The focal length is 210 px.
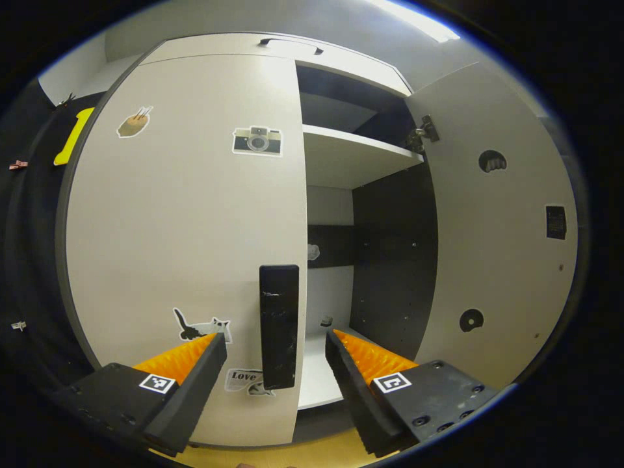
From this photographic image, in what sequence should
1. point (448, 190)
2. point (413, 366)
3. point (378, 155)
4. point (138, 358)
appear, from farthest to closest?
1. point (378, 155)
2. point (448, 190)
3. point (138, 358)
4. point (413, 366)

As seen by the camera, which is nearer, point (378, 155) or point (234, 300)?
point (234, 300)

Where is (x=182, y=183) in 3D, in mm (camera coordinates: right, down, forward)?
(-113, -53, 154)

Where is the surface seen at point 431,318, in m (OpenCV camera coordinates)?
(0.215, 0.160, 0.292)

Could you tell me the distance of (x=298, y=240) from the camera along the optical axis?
0.625 feet

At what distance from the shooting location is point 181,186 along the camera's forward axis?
0.504 feet

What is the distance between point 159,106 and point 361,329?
65.3cm

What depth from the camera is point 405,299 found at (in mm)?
369

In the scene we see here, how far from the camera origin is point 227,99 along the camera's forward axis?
173 mm

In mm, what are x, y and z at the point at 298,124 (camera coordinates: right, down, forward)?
(-10, -137, 200)

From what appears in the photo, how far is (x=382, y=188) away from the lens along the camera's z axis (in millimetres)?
439

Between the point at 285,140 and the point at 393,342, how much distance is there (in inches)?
18.59

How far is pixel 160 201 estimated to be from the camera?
0.146 metres

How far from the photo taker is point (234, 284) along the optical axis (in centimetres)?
16.7

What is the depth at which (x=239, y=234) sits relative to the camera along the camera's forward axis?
0.562 feet

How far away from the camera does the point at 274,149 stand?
0.188m

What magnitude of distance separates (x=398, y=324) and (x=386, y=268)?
0.142 meters

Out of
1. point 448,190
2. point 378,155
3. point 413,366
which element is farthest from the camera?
point 378,155

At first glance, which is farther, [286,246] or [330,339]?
[286,246]

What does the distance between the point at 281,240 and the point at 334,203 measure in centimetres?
37.3

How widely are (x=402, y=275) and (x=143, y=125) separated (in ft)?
1.604

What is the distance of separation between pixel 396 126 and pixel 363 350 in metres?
0.431
